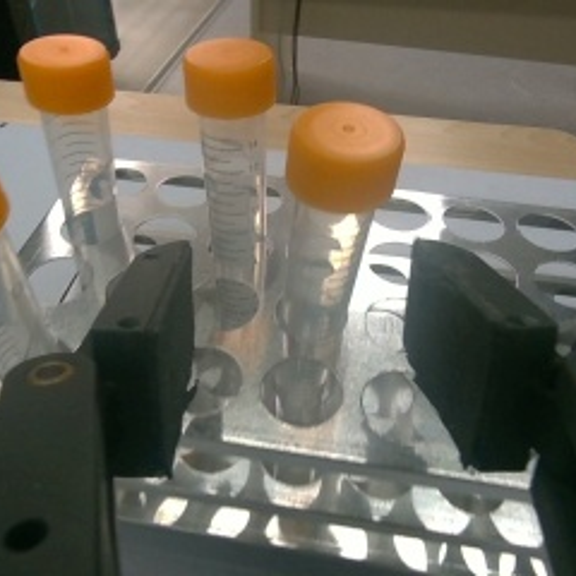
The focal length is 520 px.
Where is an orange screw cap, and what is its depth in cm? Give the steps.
Pixel: (346, 140)
Edges: (290, 144), (397, 171)
Size in the image = √((397 - 290)² + (171 - 144)²) = 110 px
Real size ≈ 2.0 cm
Depth = focal length × real size / size in the image = 520 × 2.0 / 110 = 9.5 cm
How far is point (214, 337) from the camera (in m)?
0.130
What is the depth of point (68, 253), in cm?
15.3
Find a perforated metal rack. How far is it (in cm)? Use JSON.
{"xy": [344, 483], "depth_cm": 10.3}
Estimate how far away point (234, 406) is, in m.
0.117
